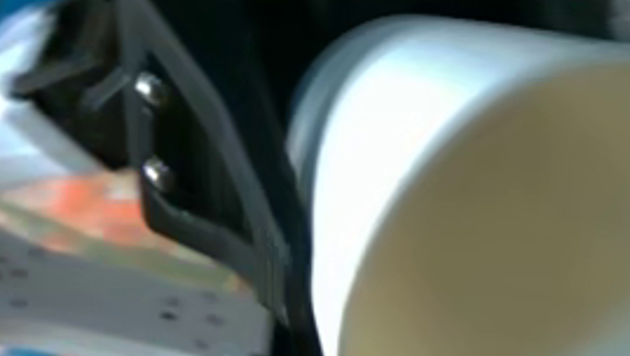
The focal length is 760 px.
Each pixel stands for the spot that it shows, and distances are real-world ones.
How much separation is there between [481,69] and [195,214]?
84 millimetres

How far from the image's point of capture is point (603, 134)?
0.10 meters

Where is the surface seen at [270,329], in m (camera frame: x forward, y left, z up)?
(0.515, 0.028, -0.100)

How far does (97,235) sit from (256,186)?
1171mm

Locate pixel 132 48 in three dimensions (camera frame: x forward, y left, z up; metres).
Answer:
(0.159, 0.037, 0.027)

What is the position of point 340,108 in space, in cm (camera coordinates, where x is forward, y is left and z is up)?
(13.2, -0.5, 1.2)

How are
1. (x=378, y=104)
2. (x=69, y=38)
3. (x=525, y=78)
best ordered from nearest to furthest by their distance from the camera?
1. (x=525, y=78)
2. (x=378, y=104)
3. (x=69, y=38)

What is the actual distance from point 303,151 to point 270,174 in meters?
0.01

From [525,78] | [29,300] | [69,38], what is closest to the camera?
[525,78]

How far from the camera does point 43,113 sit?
1.010 feet

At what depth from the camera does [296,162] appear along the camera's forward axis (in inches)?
5.45

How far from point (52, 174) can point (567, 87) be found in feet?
0.92

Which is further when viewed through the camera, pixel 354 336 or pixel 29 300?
pixel 29 300

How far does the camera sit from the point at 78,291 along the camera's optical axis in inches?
18.81

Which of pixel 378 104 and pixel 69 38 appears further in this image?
pixel 69 38

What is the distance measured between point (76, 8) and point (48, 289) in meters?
0.22

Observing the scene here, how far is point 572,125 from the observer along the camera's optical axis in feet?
0.32

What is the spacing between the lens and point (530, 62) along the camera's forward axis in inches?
3.71

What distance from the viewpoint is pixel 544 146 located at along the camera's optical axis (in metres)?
0.10

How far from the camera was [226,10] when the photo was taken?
0.15 m

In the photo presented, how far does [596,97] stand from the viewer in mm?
97

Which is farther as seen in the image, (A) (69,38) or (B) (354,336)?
(A) (69,38)

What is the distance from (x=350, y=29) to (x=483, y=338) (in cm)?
8.2
